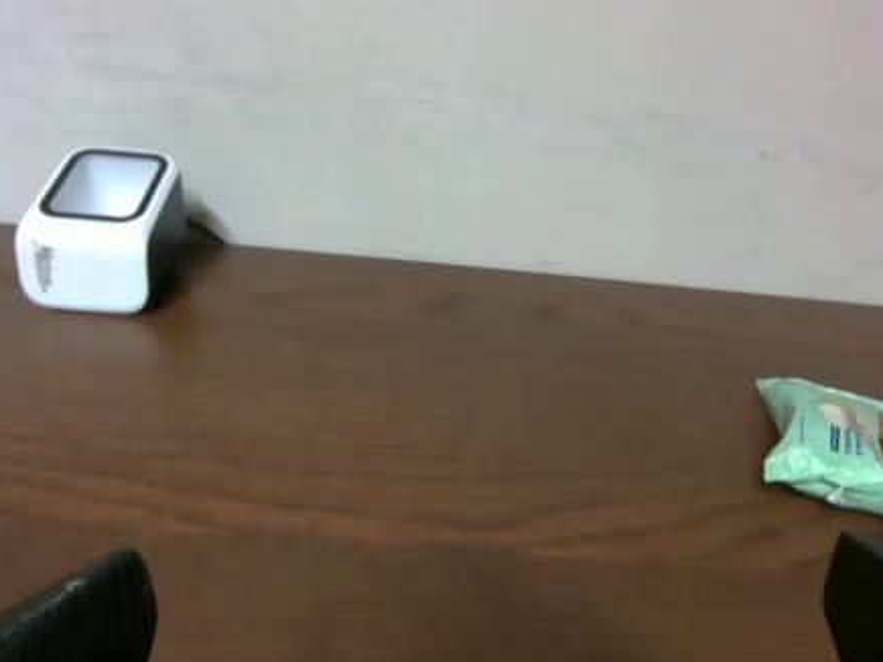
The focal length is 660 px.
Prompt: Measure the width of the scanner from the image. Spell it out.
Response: One hundred eighteen millimetres

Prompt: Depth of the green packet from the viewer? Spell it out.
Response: Three hundred seventy-seven millimetres

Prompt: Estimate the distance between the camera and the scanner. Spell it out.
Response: Four hundred forty millimetres

